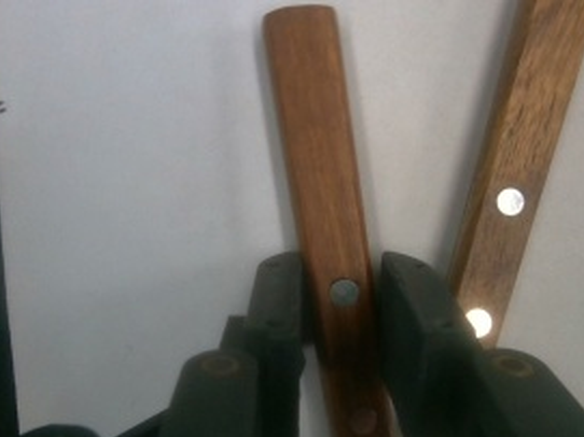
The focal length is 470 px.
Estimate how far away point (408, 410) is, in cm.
7.7
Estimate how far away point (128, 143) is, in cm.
10.8
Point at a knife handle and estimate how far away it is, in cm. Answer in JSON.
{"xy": [300, 26], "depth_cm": 8.6}
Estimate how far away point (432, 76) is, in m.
0.11
